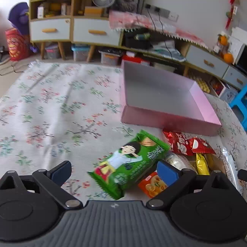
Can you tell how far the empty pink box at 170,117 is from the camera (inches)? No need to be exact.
10 inches
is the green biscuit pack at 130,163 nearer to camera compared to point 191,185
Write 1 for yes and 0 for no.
0
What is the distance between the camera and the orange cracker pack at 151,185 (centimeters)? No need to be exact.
16 centimeters
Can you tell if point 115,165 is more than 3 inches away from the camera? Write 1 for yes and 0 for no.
1
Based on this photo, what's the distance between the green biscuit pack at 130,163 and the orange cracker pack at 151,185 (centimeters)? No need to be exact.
4 centimeters
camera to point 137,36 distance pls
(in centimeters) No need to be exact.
87 centimeters
